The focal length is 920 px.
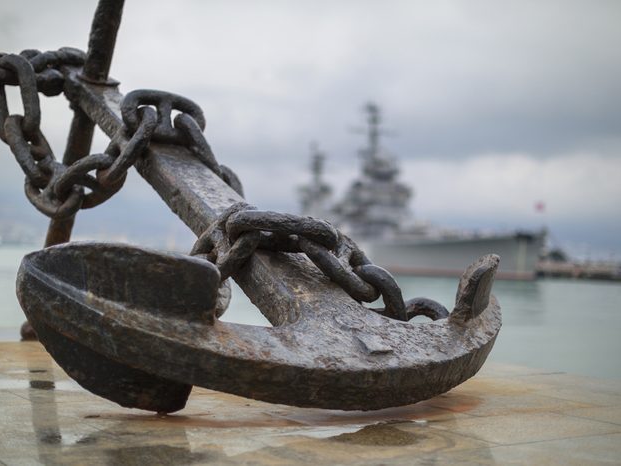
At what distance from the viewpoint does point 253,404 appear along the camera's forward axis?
3.28m

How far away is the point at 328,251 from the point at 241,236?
286mm

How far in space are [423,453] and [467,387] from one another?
145cm

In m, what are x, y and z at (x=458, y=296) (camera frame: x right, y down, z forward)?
(0.50, 0.22, 3.12)

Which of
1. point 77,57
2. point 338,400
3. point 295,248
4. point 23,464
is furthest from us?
point 77,57

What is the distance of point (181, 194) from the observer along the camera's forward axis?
354cm

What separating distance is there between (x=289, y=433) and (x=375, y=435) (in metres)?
0.25

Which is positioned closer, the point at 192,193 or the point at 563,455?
the point at 563,455

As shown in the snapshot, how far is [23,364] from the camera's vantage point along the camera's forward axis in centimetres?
426

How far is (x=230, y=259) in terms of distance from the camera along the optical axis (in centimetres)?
297

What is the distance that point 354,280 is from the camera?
2.95 meters

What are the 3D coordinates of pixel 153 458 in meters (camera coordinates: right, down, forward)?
(-0.40, 0.58, 2.35)

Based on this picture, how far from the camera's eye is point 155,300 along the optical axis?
251 centimetres

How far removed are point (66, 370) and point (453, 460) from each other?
115cm

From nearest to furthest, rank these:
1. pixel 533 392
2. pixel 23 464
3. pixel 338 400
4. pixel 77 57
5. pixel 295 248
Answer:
pixel 23 464
pixel 338 400
pixel 295 248
pixel 533 392
pixel 77 57

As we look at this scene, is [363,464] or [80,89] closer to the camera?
[363,464]

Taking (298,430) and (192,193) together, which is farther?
(192,193)

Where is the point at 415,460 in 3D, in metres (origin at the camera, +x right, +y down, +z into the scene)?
(0.27, 0.59, 2.40)

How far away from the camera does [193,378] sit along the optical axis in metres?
2.53

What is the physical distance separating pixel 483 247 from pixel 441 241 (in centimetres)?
239

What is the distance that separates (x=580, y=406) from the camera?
3.41 m

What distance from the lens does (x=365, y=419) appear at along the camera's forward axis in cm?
295

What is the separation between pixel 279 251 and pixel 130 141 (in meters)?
0.89
